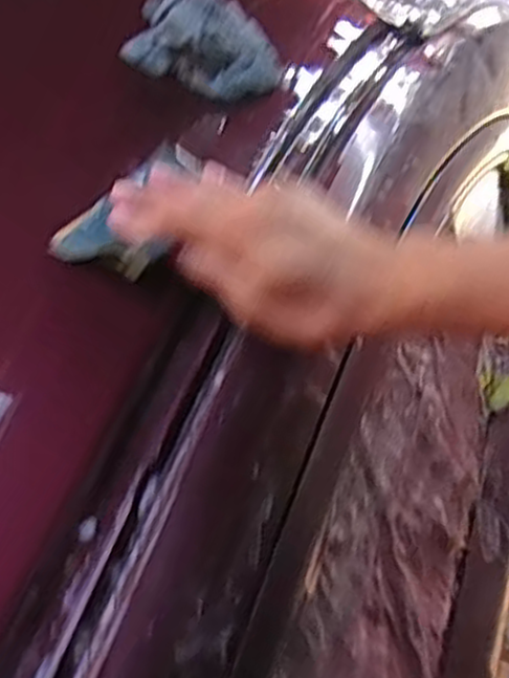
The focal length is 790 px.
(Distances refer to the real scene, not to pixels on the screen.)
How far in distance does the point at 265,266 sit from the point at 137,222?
0.305 ft

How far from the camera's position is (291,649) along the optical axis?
0.443 metres

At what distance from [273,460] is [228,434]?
0.104ft

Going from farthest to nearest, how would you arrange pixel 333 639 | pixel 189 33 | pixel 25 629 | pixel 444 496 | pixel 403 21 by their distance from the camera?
pixel 403 21 → pixel 444 496 → pixel 189 33 → pixel 333 639 → pixel 25 629

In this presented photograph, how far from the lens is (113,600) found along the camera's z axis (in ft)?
1.205

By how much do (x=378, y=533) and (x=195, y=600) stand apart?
0.213 meters

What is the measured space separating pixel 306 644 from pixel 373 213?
0.997 feet

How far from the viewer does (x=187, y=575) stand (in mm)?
371

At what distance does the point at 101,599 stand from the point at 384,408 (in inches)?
10.66

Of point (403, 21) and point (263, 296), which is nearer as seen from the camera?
point (263, 296)

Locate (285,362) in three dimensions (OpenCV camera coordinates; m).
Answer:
(0.017, 0.014, 0.446)

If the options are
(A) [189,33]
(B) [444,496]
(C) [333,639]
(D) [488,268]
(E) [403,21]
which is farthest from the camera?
(E) [403,21]

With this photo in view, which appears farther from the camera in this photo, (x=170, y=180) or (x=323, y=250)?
(x=170, y=180)

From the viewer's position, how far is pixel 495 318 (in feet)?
1.315

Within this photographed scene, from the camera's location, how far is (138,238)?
471 mm

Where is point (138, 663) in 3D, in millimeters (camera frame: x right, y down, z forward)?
(-52, 145, 342)

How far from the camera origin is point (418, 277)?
1.348 ft

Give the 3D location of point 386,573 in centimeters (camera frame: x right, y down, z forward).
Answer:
(9.5, 16.8, 55.4)

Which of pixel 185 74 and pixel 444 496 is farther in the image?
pixel 444 496

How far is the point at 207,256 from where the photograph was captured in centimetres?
44.8

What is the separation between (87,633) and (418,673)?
33.8cm

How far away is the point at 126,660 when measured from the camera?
1.113ft

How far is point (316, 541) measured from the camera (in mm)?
476
